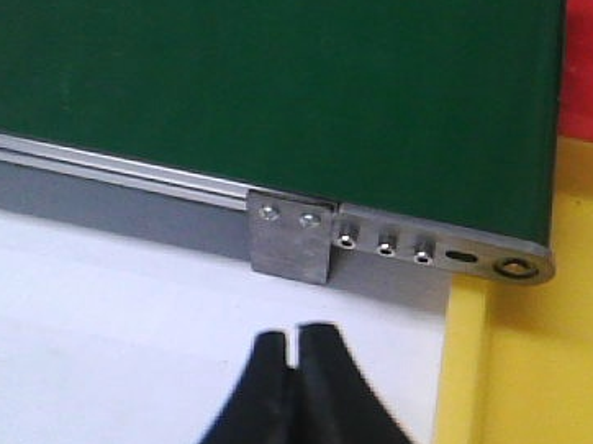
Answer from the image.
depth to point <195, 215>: 36.9 centimetres
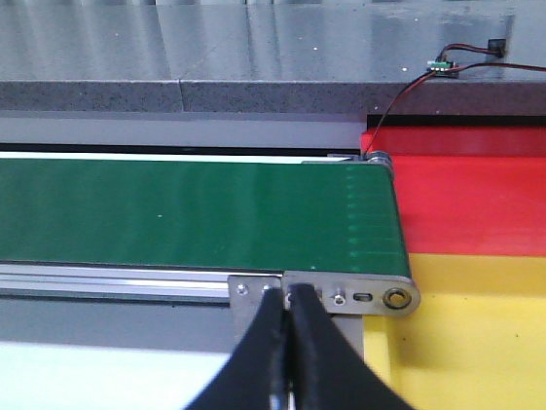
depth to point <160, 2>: 110.9 centimetres
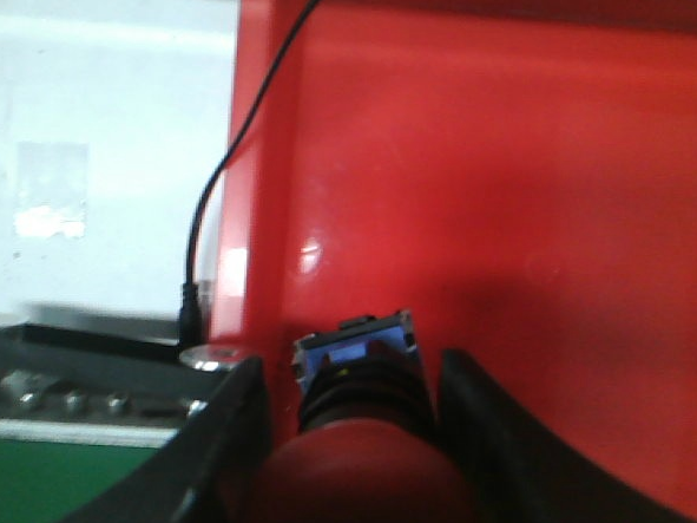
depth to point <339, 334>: 12.8 centimetres
